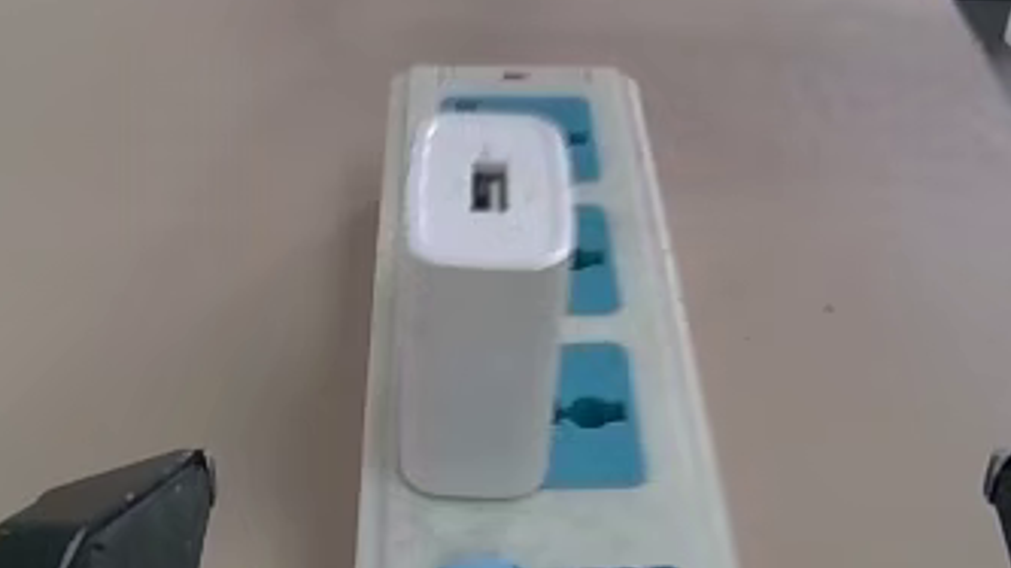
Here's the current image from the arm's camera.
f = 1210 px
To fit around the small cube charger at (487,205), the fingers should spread 0.021 metres.
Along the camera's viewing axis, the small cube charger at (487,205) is 0.160 metres out.
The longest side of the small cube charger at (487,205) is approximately 0.055 metres.
